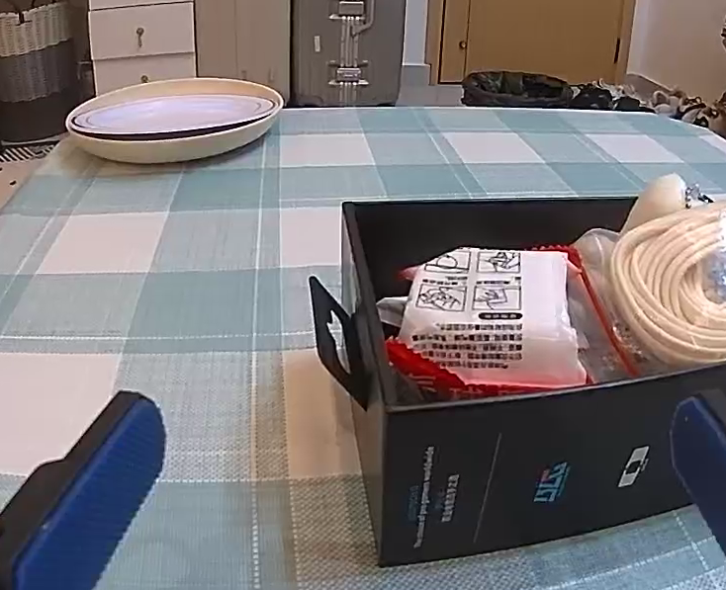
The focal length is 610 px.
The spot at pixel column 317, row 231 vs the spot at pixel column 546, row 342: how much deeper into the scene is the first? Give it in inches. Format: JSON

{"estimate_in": 8.5}

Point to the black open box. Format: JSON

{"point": [551, 470]}

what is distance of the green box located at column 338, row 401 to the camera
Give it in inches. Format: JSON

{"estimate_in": null}

